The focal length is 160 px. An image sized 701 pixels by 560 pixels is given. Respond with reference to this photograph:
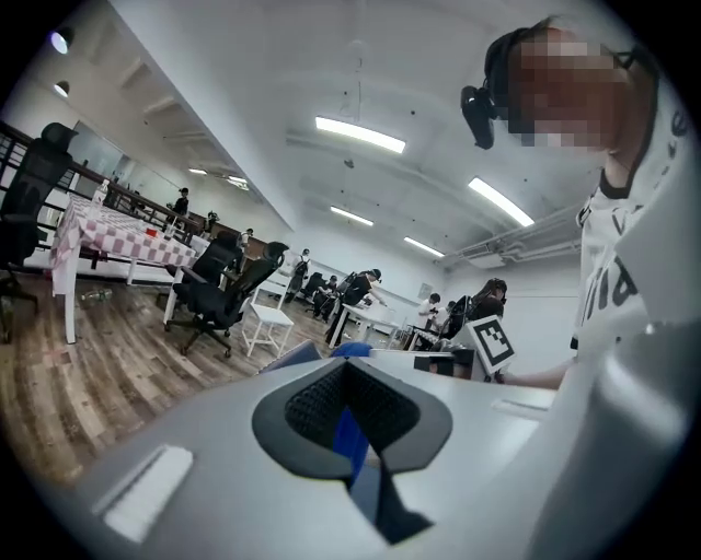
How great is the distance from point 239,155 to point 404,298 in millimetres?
5763

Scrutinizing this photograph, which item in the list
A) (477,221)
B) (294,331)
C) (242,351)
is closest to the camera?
(242,351)

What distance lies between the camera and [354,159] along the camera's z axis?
117.21 inches

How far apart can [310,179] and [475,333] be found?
5.017 meters

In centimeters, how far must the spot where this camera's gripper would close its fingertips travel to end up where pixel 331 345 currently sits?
273.9

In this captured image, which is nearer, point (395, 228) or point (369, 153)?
point (369, 153)

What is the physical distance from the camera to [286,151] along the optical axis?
10.339ft

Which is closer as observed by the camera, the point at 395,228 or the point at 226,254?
the point at 226,254

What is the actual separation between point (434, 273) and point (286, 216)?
5.316m

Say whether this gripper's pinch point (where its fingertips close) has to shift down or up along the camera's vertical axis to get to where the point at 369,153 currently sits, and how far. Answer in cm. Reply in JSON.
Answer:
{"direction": "up", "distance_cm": 247.0}

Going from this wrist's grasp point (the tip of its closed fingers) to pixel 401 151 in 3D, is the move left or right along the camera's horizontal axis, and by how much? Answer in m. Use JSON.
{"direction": "right", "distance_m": 0.712}

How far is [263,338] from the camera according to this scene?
1894 millimetres

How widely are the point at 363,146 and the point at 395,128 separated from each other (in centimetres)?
74.6

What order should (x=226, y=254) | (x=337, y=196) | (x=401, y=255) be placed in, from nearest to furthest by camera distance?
(x=226, y=254), (x=337, y=196), (x=401, y=255)

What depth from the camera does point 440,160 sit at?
232.5 centimetres

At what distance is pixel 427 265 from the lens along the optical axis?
18.091 feet

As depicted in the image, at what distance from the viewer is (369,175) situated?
3373 millimetres

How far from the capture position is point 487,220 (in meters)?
2.964

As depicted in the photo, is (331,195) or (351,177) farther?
(331,195)

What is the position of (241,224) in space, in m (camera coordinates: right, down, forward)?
(-3.577, -1.783, 5.106)

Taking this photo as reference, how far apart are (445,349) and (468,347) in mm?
37

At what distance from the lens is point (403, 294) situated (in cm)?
544.2

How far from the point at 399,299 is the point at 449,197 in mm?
3537

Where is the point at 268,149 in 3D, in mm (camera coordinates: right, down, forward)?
(-1484, -2506, 2630)

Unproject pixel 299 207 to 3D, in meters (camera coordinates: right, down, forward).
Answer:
(-1.465, -2.258, 5.115)

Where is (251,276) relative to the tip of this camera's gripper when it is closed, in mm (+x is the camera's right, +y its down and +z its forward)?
(-725, -50, 1073)

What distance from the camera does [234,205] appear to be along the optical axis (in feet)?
16.705
